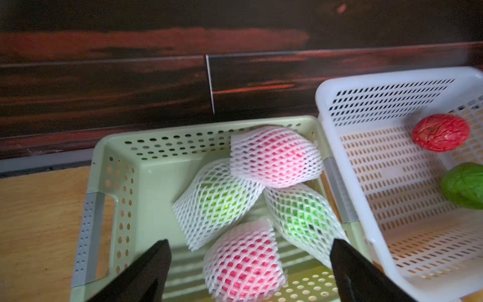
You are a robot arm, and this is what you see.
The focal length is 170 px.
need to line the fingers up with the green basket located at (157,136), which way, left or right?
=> left
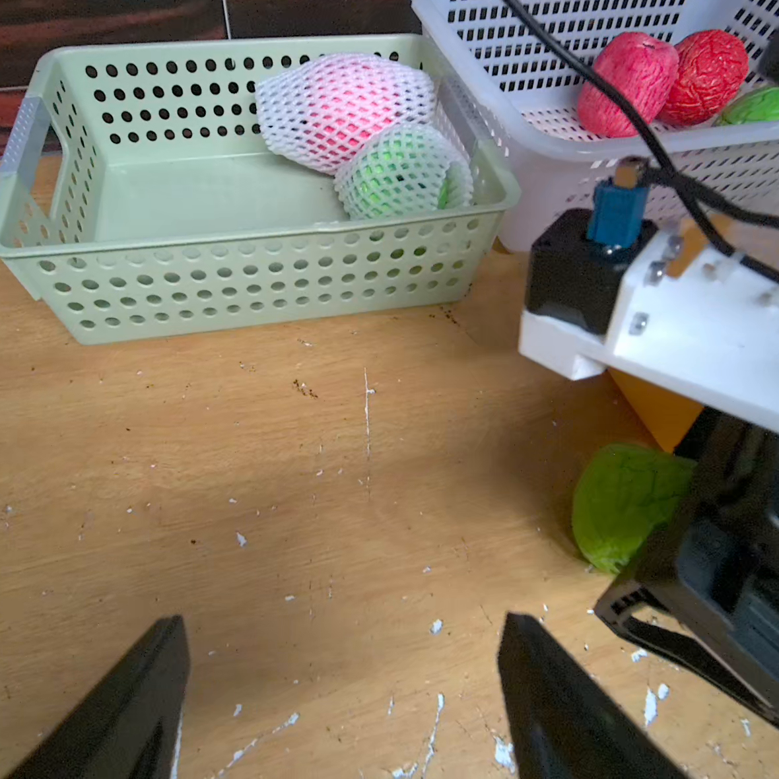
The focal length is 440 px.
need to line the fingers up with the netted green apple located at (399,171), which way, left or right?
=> right
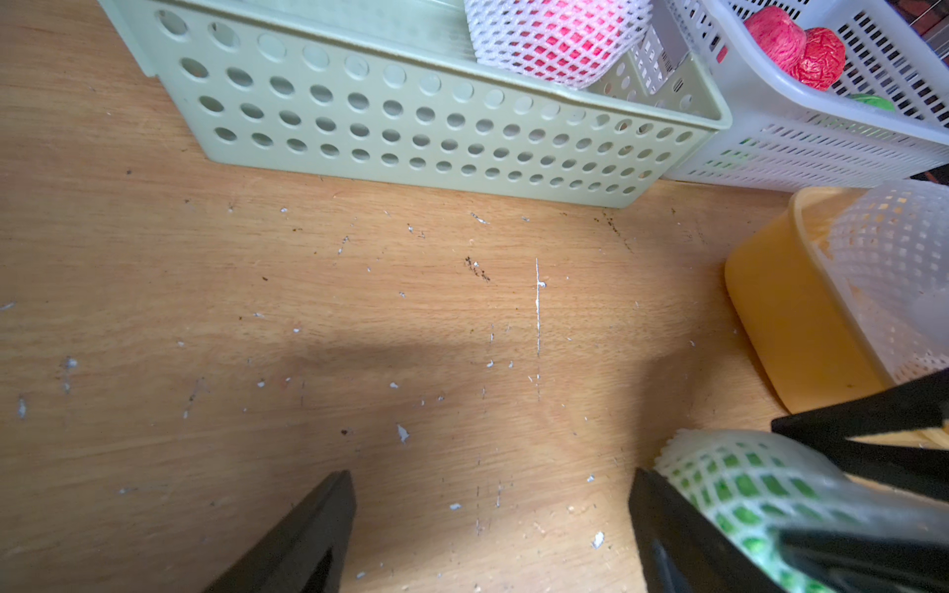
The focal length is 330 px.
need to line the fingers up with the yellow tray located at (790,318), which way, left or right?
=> right
